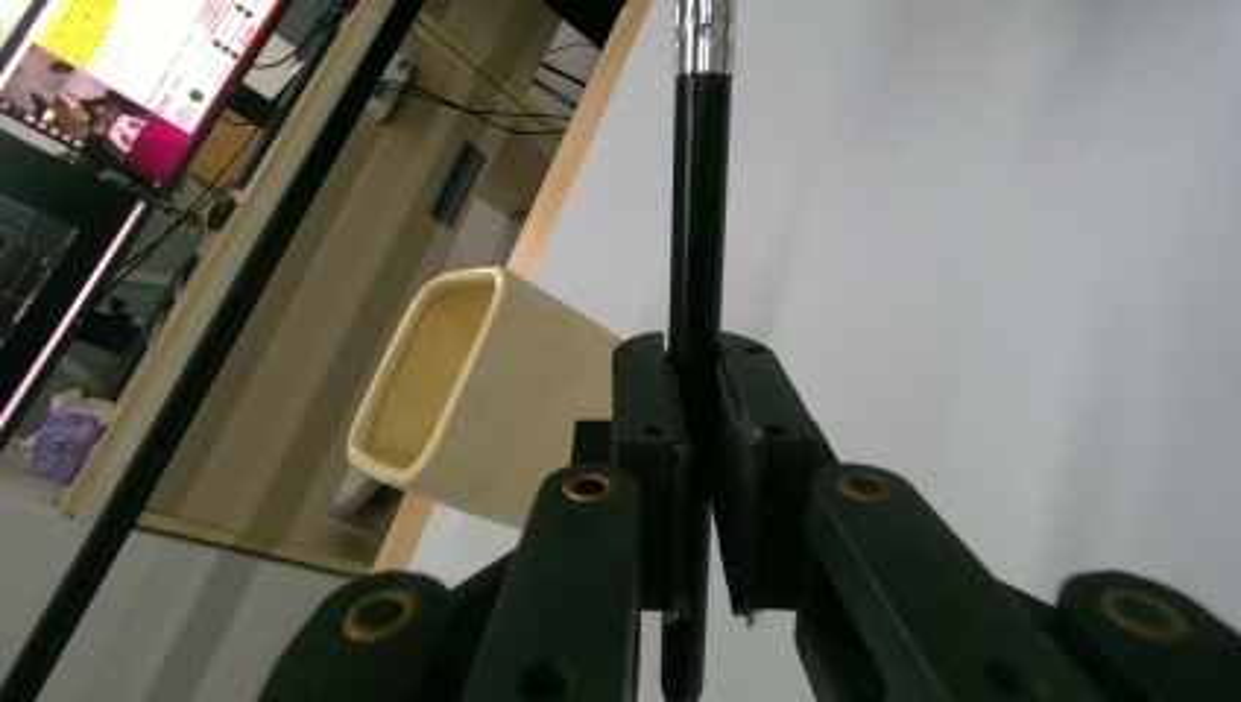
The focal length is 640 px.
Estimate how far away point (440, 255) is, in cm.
152.3
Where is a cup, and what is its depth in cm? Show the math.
Position in the image: (484, 396)
Opposite edges: (438, 501), (543, 291)
Size in pixels = sqrt((543 - 438)^2 + (501 - 291)^2) = 235 px
Real size: about 7.7 cm
Depth = focal length * real size / size in pixels = 640 * 7.7 / 235 = 21.0 cm
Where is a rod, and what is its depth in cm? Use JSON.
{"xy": [698, 220], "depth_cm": 9.1}
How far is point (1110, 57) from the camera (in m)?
0.211
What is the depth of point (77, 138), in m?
1.367
